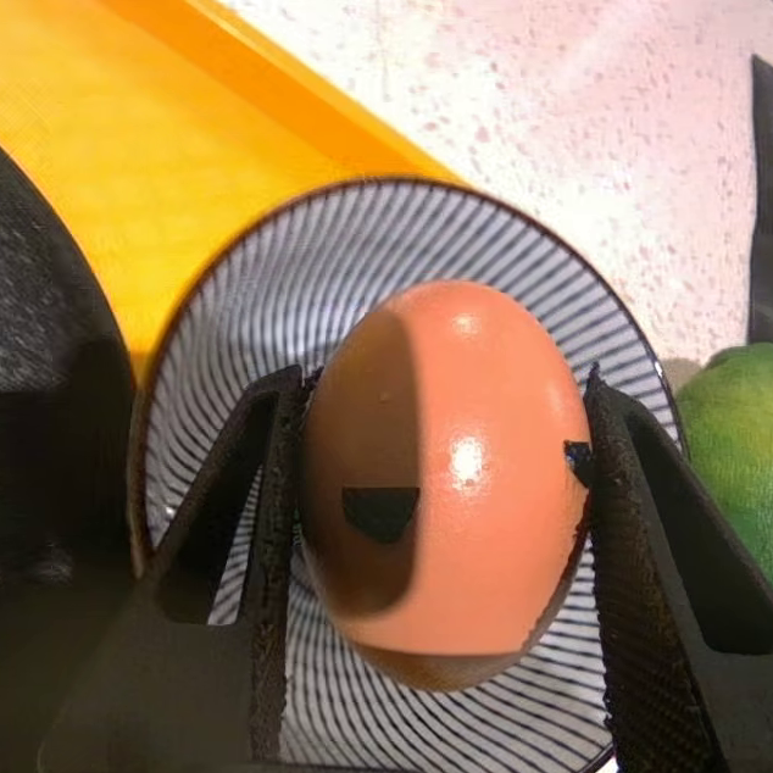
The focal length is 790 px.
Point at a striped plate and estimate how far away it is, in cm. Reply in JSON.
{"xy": [507, 741], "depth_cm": 14.5}
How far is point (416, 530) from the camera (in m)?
0.092
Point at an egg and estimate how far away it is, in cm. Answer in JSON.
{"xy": [443, 491], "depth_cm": 9.1}
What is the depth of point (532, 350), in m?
0.102
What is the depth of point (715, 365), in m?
0.218
